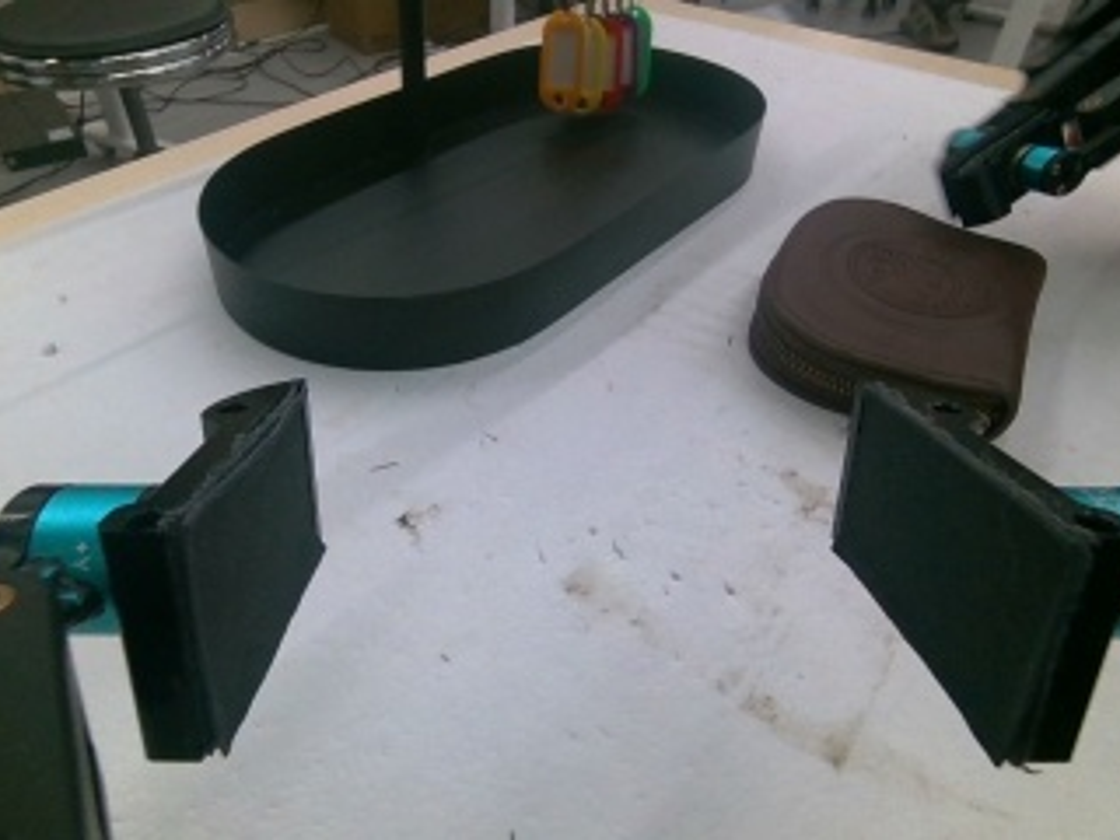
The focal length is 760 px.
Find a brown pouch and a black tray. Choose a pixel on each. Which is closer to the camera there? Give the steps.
Brown pouch: pixel (894, 295), depth ≈ 25.1 cm
Black tray: pixel (421, 222), depth ≈ 33.4 cm
Compare the depths: 25.1 < 33.4
Answer: brown pouch
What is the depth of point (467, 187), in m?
0.361
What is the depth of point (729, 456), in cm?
23.0
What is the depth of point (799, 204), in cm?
36.0
